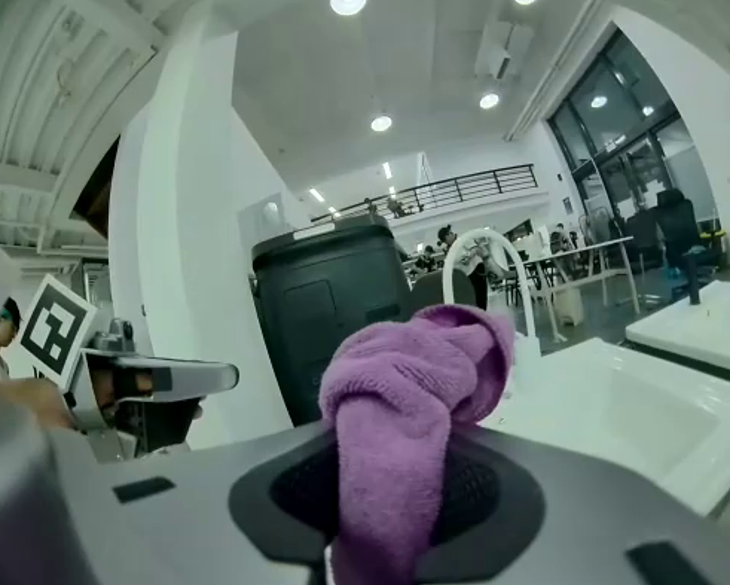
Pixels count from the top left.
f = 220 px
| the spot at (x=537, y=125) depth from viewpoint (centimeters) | 350.7 |
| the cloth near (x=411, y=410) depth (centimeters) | 7.4 |
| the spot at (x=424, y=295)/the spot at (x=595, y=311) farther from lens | spot at (x=595, y=311) |
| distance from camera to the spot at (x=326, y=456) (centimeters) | 7.1 |
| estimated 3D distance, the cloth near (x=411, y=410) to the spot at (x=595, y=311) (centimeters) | 271.7 |
